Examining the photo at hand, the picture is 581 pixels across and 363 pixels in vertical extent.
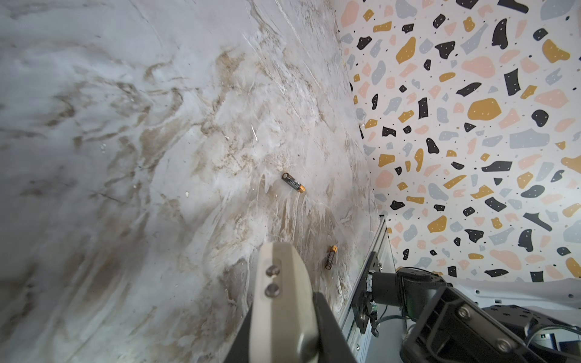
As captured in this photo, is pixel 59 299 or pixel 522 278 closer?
pixel 59 299

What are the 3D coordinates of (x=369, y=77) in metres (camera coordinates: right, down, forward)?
(0.263, -0.336, 0.646)

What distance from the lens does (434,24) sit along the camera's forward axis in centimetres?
54.0

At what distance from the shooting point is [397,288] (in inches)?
16.35

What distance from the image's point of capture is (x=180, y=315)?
152 mm

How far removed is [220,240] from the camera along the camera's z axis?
0.19m

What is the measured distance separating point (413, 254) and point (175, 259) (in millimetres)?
793

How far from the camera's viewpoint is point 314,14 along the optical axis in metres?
0.46

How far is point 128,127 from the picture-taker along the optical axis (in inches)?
5.58

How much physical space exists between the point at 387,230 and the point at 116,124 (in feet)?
2.58

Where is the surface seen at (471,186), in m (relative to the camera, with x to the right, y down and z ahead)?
(0.536, -0.012, 0.590)

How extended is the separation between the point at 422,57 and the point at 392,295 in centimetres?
59.2

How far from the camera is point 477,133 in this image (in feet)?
1.82

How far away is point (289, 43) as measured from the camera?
13.66 inches

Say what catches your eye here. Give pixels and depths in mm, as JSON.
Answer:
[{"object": "aluminium rail", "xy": [382, 229], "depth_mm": 665}]

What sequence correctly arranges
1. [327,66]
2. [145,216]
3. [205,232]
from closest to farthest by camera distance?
[145,216]
[205,232]
[327,66]

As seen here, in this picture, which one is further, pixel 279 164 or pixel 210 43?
pixel 279 164

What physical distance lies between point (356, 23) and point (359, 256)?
645mm
